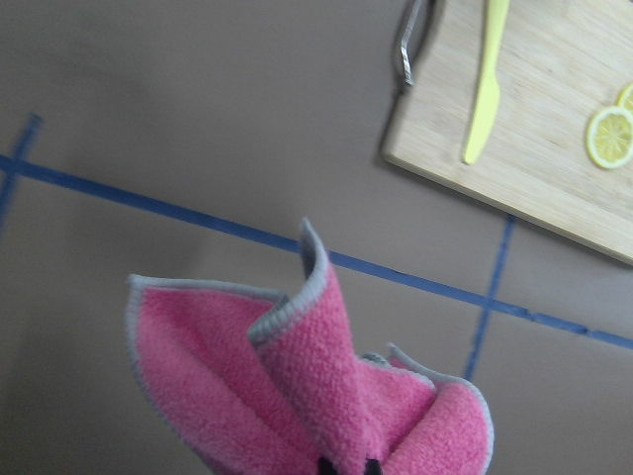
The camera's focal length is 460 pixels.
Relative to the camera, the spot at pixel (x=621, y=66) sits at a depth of 449 millimeters.
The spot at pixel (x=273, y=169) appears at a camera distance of 362 millimeters.
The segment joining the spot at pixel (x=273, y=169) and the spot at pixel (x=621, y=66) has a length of 363 millimeters.
